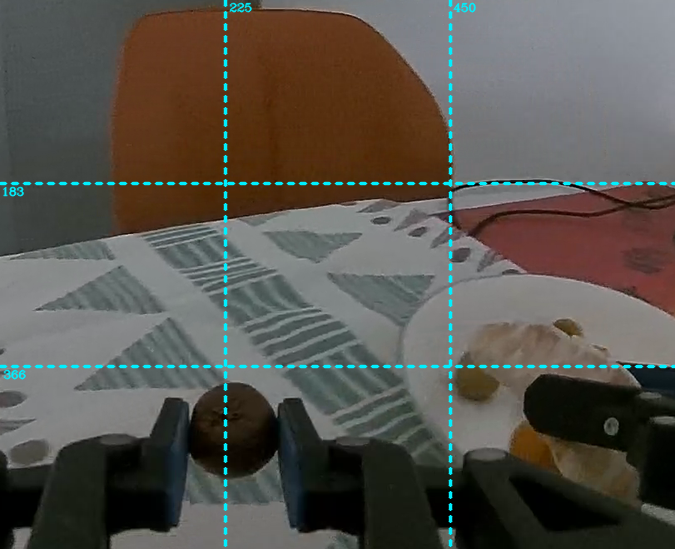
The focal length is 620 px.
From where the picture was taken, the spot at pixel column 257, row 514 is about 239 millimetres away.
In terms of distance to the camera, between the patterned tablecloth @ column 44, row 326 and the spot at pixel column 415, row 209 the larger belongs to the spot at pixel column 415, row 209.
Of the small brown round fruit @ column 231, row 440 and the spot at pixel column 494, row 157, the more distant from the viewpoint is the spot at pixel column 494, row 157.
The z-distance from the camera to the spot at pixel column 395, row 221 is 531 millimetres.
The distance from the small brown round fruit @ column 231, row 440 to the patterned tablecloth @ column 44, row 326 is 250 millimetres.
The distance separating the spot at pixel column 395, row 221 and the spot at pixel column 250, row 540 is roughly 349 millimetres.
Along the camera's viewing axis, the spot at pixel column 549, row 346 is 207 millimetres out.
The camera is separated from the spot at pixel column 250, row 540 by 227 millimetres.
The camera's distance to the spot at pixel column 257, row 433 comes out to 134 millimetres.
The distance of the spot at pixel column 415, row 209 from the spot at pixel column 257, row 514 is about 360 millimetres.
